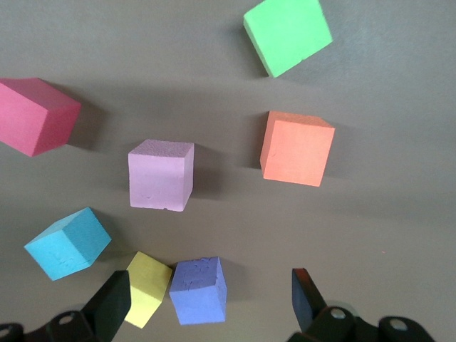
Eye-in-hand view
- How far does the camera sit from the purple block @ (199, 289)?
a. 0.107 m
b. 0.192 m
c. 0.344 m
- c
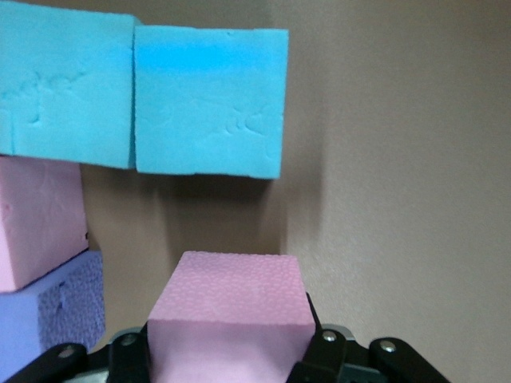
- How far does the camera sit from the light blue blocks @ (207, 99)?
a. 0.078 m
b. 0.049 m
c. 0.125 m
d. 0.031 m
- c
